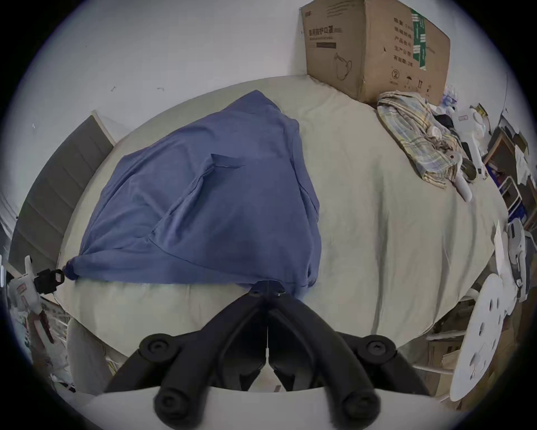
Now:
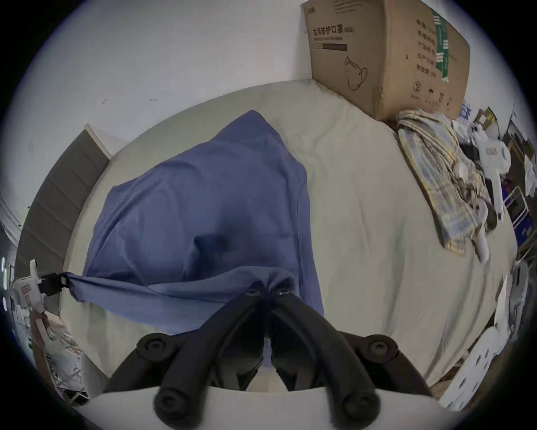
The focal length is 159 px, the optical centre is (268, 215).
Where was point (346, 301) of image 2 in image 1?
[338, 201]
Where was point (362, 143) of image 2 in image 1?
[345, 114]
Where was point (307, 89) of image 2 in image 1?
[302, 81]
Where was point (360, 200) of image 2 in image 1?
[342, 143]
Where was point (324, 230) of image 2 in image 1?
[314, 158]
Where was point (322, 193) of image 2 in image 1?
[312, 139]
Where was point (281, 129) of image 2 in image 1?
[280, 105]
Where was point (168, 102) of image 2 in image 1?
[175, 91]
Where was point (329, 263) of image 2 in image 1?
[320, 176]
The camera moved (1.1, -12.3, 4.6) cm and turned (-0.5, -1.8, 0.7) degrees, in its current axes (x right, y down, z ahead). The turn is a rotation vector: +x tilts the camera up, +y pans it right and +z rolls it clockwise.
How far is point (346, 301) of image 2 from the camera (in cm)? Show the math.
Match in image 1: (338, 201)
Lens distortion: too large to triangulate
Depth ≈ 15.5 cm
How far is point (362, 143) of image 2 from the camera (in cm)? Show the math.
Match in image 1: (345, 114)
Lens distortion: too large to triangulate
Depth ≈ 28.8 cm
